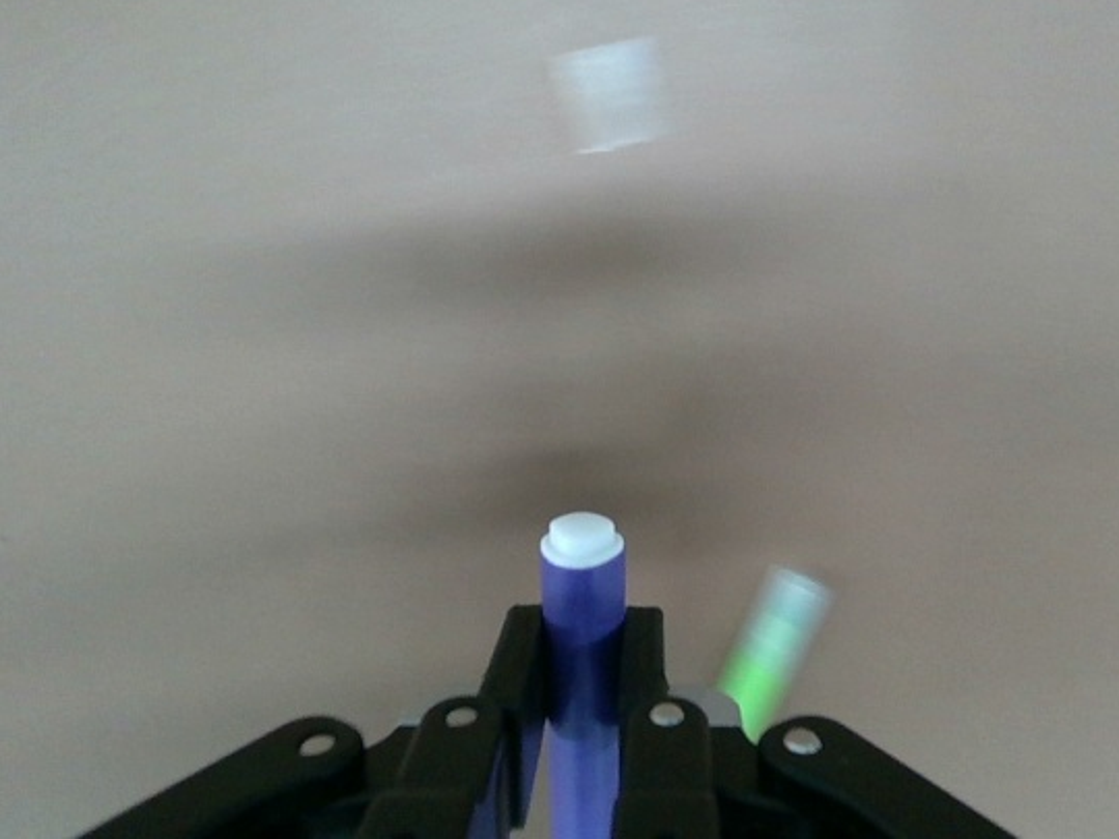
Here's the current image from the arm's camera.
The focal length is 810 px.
Putting the green pen at (776, 645) and the purple pen at (581, 599) in a lunchbox without changing their sideways order in the image, on which side does the green pen at (776, 645) end up: right or left?
right

Going sideways from the left border of the picture to the green pen at (776, 645), would the path cross the purple pen at (581, 599)'s horizontal position?
yes

Making a collage where they overlap and the real depth order is kept, which of the green pen at (776, 645) or the purple pen at (581, 599) goes behind?
the green pen

